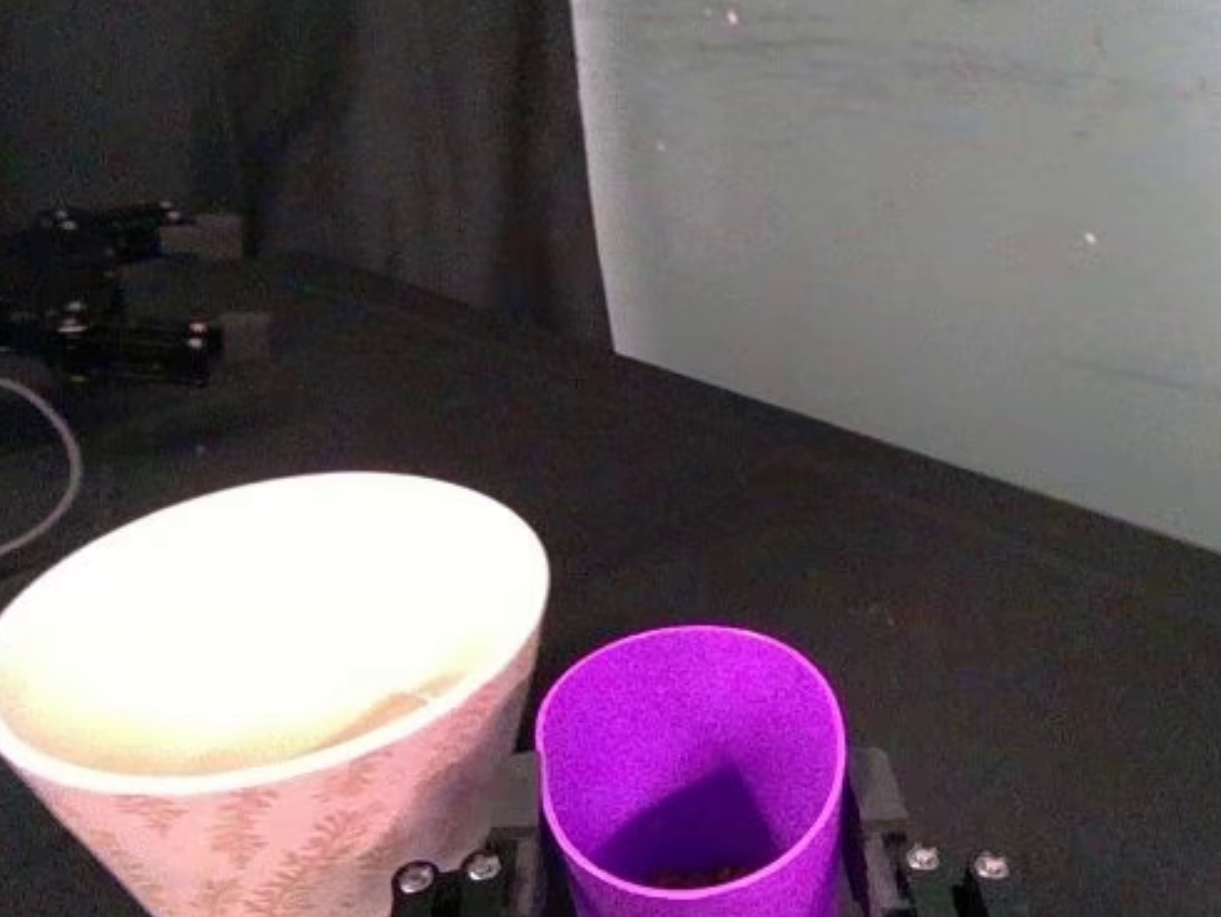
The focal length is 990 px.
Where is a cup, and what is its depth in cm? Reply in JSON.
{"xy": [691, 788], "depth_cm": 17.9}
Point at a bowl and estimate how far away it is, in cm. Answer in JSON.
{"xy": [257, 853], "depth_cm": 19.4}
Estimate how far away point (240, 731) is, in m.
0.288
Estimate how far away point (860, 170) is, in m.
0.780
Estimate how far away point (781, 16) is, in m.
0.788
